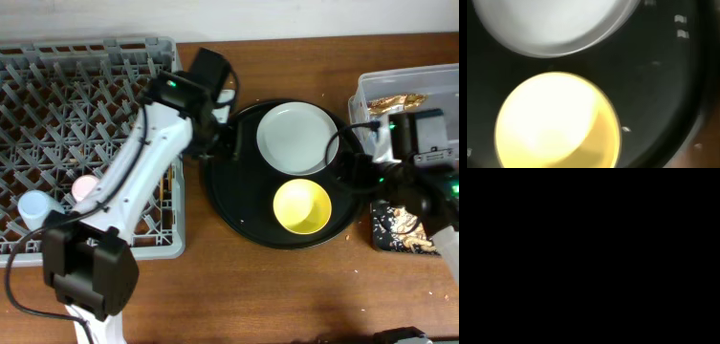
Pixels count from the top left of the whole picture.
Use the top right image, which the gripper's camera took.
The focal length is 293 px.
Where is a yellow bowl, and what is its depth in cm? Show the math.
Position in the image: (553, 139)
Edge pixels: (494, 138), (620, 138)
Apparent span = 620 - 494 = 126 px
Physical span: about 12.4 cm
Depth = focal length * physical span / apparent span = 293 * 12.4 / 126 = 28.8 cm
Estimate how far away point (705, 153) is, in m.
0.281
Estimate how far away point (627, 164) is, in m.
0.296
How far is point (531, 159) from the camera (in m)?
0.310
